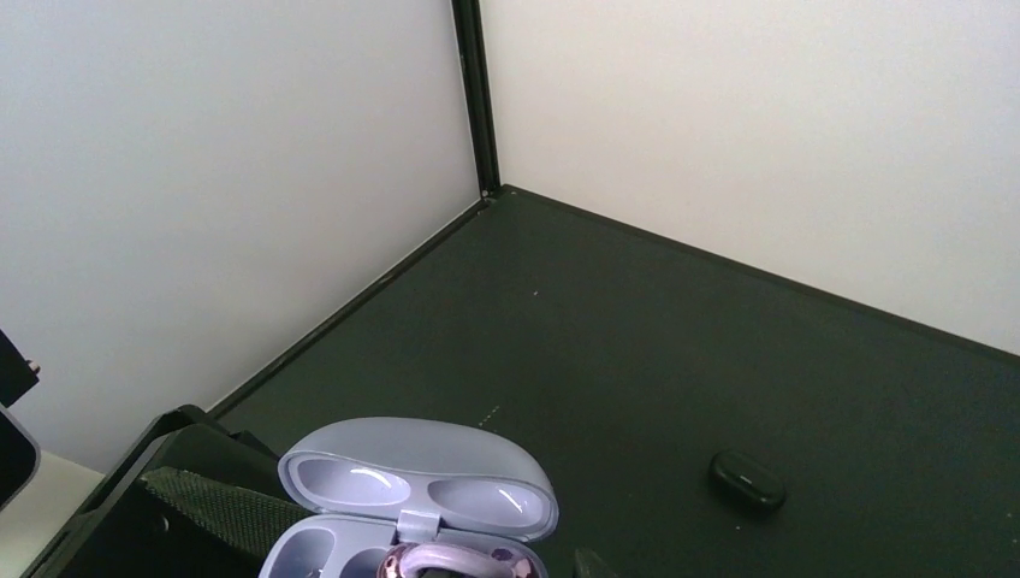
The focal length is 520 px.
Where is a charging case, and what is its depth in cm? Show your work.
Location: (402, 481)
Endpoints: (292, 497), (553, 497)
Apparent size = 553 − 292 = 261 px
Real size ≈ 5.9 cm
Distance from the camera = focal length × real size ÷ apparent size = 520 × 5.9 ÷ 261 = 11.8 cm
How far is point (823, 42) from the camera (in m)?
0.512
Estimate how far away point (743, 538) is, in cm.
45.1
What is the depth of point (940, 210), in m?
0.530
